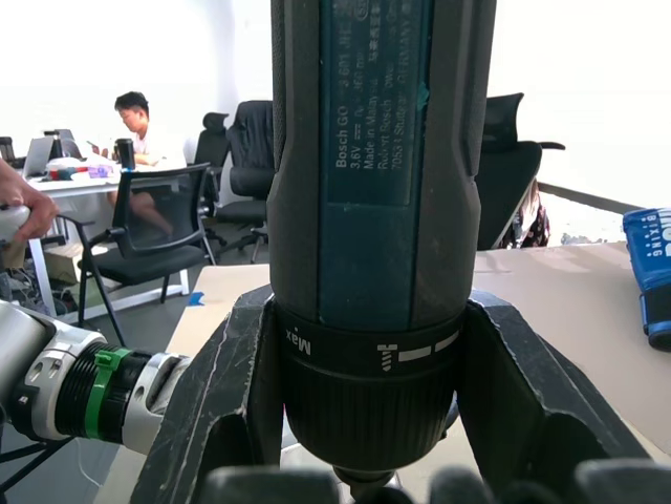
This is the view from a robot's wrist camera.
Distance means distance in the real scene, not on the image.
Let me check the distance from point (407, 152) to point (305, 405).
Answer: 50 mm
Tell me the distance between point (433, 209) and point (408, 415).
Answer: 39 mm
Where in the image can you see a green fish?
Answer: I can't tell, because I don't see any green fish.
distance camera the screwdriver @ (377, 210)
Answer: 62 mm
